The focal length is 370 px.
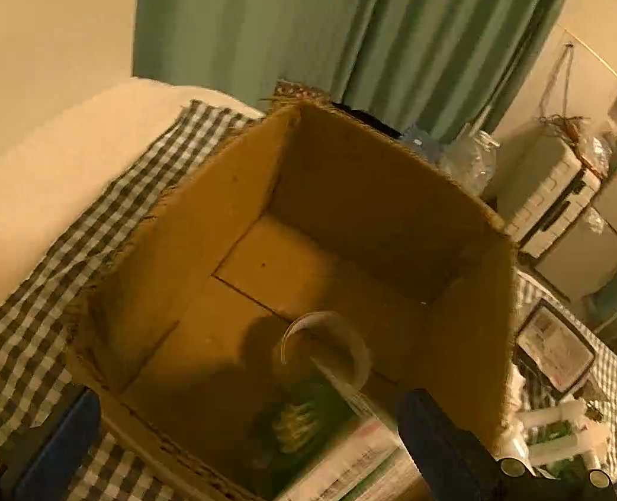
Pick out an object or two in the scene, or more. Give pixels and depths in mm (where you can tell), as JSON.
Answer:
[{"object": "medicine carton", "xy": [345, 463], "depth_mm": 168}, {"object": "tape ring", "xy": [331, 340]}]

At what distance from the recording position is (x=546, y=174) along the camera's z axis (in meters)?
1.389

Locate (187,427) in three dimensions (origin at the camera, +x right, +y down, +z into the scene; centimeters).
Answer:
(-8.6, 12.9, 23.3)

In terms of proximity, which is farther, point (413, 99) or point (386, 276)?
point (413, 99)

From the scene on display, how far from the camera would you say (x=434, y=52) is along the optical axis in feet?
5.367

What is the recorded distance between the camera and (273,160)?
311mm

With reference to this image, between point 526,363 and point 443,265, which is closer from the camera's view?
point 443,265

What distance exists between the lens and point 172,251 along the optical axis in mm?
207

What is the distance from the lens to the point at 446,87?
5.688 feet

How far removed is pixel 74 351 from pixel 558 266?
6.676 ft

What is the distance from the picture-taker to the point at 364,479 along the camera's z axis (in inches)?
6.57

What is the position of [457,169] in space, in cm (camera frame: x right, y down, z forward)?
(64.1, -34.9, 144.0)

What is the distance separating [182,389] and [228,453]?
0.199 ft

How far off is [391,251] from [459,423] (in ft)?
0.600

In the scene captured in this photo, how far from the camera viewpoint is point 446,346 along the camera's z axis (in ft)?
0.936

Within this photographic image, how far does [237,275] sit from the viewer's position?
331mm

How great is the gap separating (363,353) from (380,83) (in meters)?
1.905

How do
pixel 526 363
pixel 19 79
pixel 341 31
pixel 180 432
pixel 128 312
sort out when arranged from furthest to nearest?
pixel 341 31 > pixel 526 363 > pixel 19 79 > pixel 180 432 > pixel 128 312
